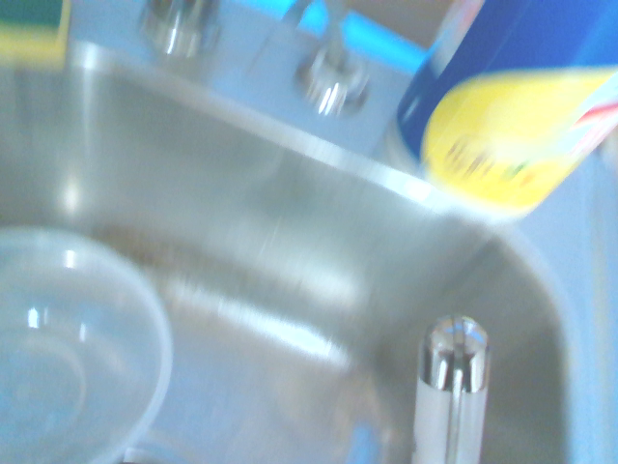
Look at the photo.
**Question:** I'd like the distance from the camera to the surface at (154, 379).
(A) 34 cm (B) 23 cm (C) 50 cm
**Answer:** (A) 34 cm

**Question:** Estimate the distance between the camera and the surface at (68, 412).
(A) 35 cm (B) 19 cm
**Answer:** (A) 35 cm

**Question:** How much distance lies between the surface at (88, 428) and the surface at (314, 345), point to point?
(A) 8 cm (B) 17 cm (C) 4 cm
**Answer:** (B) 17 cm

**Question:** Tell me the distance between the camera and the surface at (88, 428).
(A) 140 cm (B) 34 cm (C) 69 cm
**Answer:** (B) 34 cm

**Question:** At what distance from the camera does the surface at (314, 345) appear?
(A) 209 cm (B) 44 cm (C) 96 cm
**Answer:** (B) 44 cm

